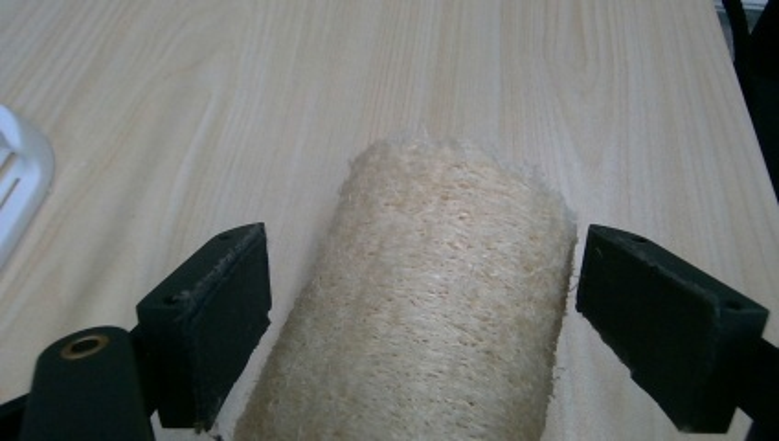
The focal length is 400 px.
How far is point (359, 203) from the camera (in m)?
0.090
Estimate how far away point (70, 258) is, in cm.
14.0
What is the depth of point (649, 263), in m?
0.074
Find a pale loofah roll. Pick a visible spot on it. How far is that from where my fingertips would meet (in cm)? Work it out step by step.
Where the fingertips would meet: at (423, 247), depth ≈ 11.4 cm
Pale loofah roll: at (412, 359), depth ≈ 7.0 cm
Forward = object depth − fingertip depth = 7.0 − 11.4 = -4.4 cm
Right of the fingertips ≈ -0.6 cm
Down from the fingertips ≈ 1.7 cm
Distance = √(forward² + right² + down²) = √((-4.4)² + (-0.6)² + 1.7²) = 4.8 cm
